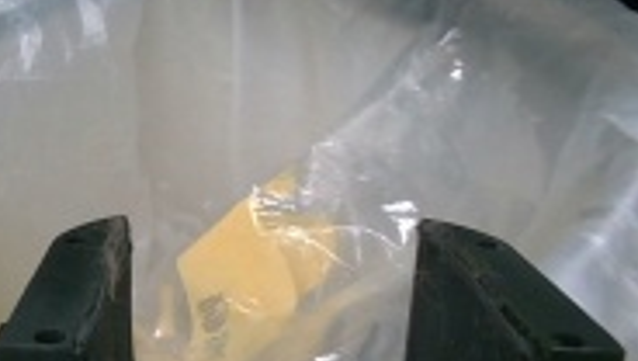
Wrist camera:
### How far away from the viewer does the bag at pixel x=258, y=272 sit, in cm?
23.3 centimetres.

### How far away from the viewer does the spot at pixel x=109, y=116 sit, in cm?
25.1 centimetres.

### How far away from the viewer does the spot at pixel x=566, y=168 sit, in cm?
18.9 centimetres.

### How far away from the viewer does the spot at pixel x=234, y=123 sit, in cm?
28.2 centimetres.

